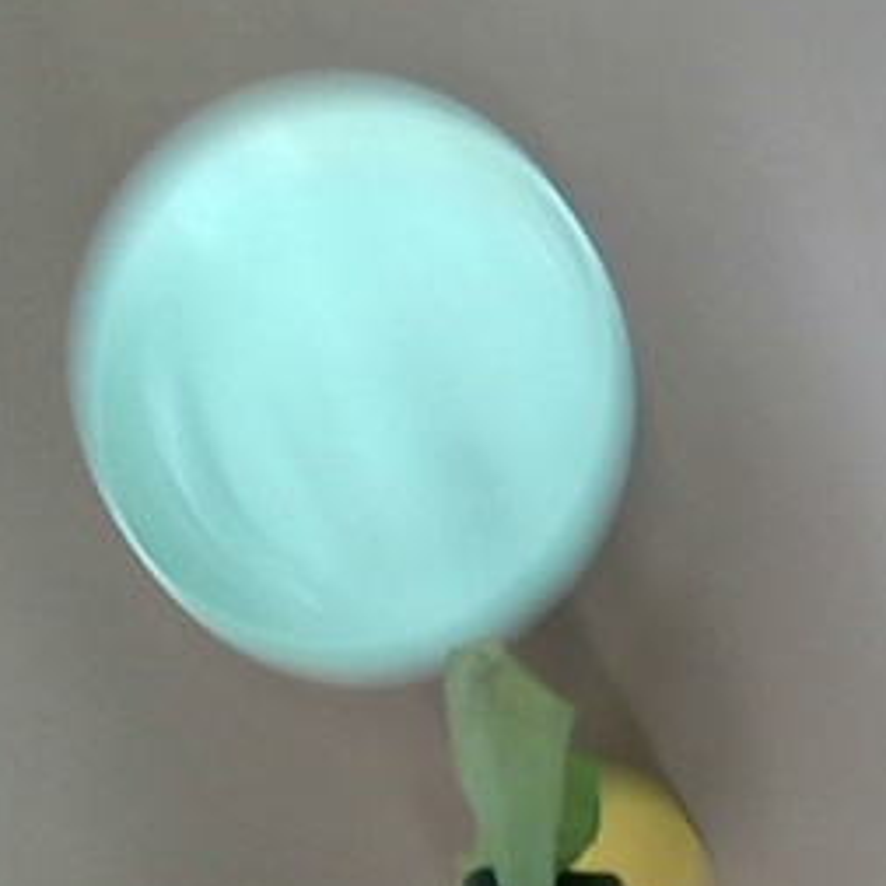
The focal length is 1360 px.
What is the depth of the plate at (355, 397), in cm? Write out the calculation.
Actual size: about 19.6 cm
Opposite edges: (105, 499), (594, 255)
Apparent size = sqrt((594 - 105)^2 + (499 - 255)^2) = 546 px
Distance = focal length * actual size / apparent size = 1360 * 19.6 / 546 = 48.8 cm
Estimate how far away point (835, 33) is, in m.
0.458
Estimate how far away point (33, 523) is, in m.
0.518
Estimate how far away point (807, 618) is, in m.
0.468
